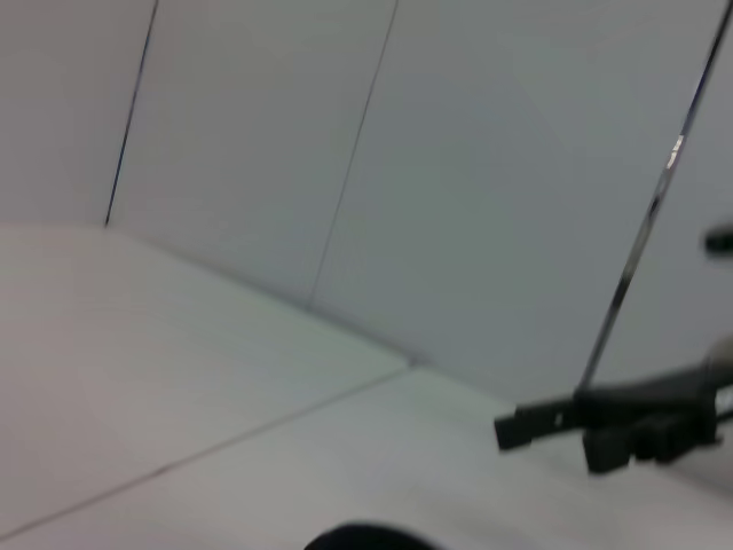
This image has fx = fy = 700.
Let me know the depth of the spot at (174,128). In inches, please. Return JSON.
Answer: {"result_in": 41.5}
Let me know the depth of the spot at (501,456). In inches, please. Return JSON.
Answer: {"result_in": 26.9}
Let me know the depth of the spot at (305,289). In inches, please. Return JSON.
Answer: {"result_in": 38.5}
